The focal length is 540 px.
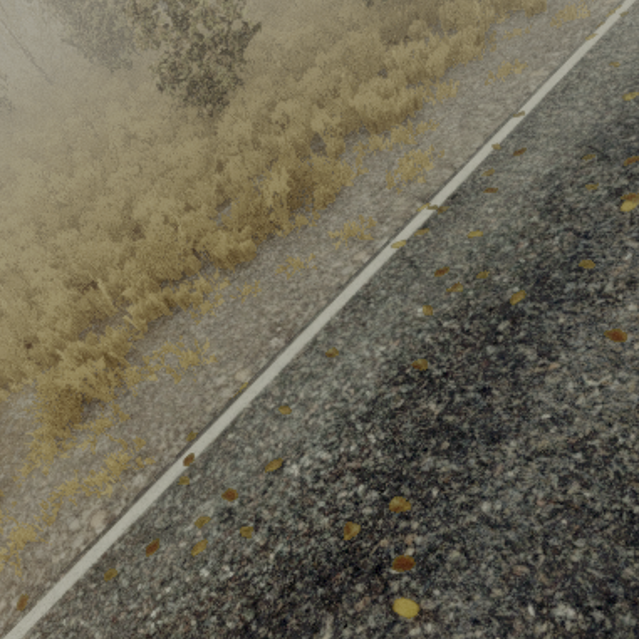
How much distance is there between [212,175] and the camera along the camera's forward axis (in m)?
8.95

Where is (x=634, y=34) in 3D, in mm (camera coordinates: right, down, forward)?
(3848, -3433, 7684)

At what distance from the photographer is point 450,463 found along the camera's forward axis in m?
3.77

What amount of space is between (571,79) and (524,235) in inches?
123

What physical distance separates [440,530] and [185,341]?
3909 millimetres

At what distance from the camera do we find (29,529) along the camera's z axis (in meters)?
4.83

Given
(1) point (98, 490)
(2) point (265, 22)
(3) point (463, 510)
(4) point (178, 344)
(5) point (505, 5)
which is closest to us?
(3) point (463, 510)

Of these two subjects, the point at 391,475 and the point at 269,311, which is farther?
the point at 269,311

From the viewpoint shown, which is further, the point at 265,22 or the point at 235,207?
the point at 265,22

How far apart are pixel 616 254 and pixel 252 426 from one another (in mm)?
3376

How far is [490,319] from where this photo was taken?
15.5ft

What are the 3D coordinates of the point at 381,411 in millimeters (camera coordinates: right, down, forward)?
(487, 768, 4339)

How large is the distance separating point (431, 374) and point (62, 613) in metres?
3.55

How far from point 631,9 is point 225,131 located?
239 inches

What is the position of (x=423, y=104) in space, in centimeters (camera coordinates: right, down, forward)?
(149, -310, 875)

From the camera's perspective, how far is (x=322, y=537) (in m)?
3.63

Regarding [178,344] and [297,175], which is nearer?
[178,344]

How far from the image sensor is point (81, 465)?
5.27 meters

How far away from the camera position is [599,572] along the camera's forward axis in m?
2.97

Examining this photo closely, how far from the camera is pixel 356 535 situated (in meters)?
3.56

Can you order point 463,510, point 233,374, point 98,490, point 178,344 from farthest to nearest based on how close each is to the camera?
1. point 178,344
2. point 233,374
3. point 98,490
4. point 463,510

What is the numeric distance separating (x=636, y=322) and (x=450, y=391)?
1.40 m

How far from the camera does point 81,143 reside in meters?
12.9
